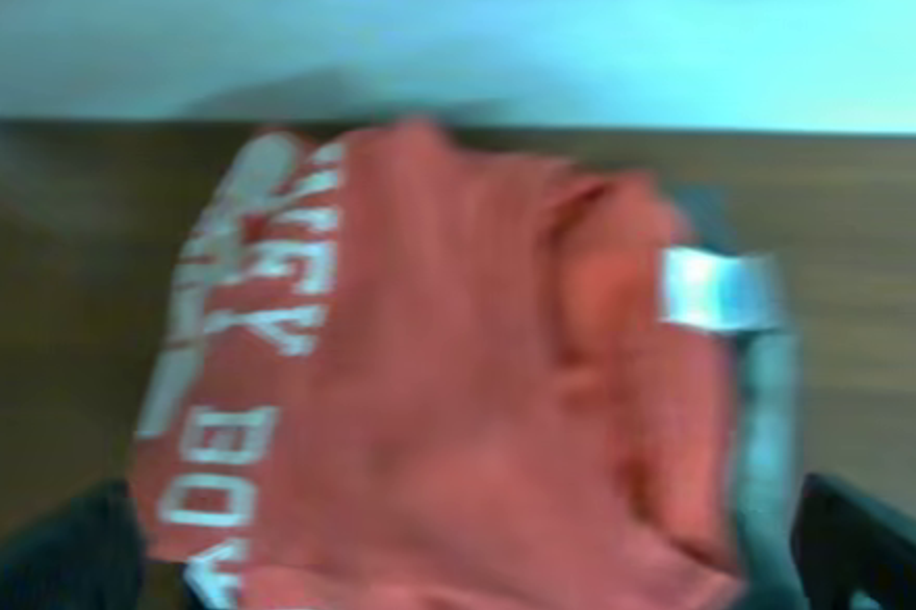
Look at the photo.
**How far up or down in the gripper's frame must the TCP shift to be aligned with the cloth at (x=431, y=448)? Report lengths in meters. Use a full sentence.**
In the tool frame, the vertical correction needed to align with the cloth at (x=431, y=448) is 0.092 m down.

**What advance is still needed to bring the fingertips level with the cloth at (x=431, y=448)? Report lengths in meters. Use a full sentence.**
Projected onto the approach axis, the distance from the fingertips to the cloth at (x=431, y=448) comes to 0.121 m.

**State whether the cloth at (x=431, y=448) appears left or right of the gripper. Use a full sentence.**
The lateral correction needed for the cloth at (x=431, y=448) is to the left.

